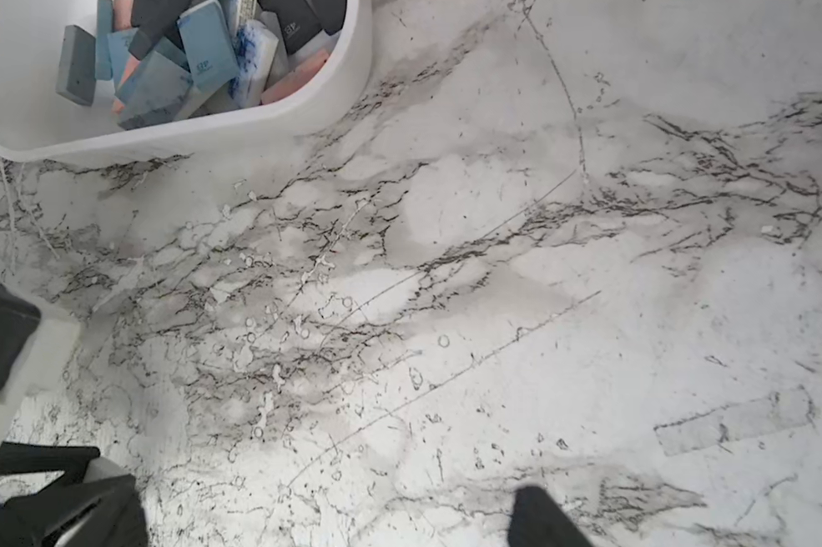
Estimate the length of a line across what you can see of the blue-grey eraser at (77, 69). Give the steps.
Actual span ~ 4.7 cm
Edges: (73, 101), (83, 30)
Span in the image = sqrt((83 - 73)**2 + (101 - 30)**2) = 72 px
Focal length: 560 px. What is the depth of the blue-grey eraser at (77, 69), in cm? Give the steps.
Depth = focal length * actual span / span in the image = 560 * 4.7 / 72 = 36.6 cm
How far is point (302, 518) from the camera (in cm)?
29.1
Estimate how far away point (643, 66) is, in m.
0.272
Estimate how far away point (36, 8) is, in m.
0.381
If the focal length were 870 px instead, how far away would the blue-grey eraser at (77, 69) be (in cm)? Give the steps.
Depth = focal length * actual span / span in the image = 870 * 4.7 / 72 = 56.8 cm
